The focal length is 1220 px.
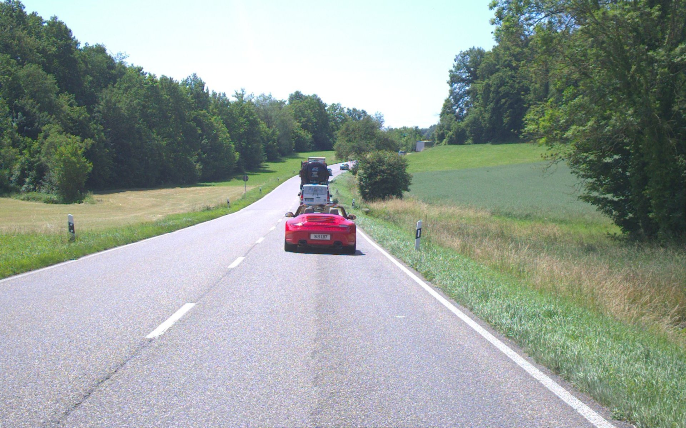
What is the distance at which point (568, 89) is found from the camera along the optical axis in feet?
199

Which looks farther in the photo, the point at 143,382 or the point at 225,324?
the point at 225,324

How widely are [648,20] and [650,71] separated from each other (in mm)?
9440

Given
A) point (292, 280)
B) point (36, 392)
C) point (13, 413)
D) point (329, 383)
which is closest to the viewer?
point (13, 413)

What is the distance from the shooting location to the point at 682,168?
59.5 metres

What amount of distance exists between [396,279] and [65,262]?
24.1ft

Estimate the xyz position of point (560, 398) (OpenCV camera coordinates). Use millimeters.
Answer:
(1708, 1464, 9526)

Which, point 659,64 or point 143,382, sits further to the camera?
point 659,64

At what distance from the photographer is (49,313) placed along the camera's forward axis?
592 inches

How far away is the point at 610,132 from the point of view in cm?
5858

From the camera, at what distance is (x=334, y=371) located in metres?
10.6

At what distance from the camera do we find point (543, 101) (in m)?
65.2

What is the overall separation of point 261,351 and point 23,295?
7198mm

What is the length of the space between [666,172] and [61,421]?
54673mm

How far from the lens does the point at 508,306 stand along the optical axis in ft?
50.9

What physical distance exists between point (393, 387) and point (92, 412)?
2560 mm

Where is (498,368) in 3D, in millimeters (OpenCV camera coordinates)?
(1439, 1441, 11148)

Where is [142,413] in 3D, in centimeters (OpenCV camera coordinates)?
(-136, 139, 837)

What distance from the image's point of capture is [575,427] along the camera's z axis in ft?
27.3

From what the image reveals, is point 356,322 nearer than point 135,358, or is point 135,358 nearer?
point 135,358

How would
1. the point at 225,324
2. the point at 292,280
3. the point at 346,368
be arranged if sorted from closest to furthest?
1. the point at 346,368
2. the point at 225,324
3. the point at 292,280

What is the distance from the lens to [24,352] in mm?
11430

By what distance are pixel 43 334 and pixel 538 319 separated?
18.2 feet
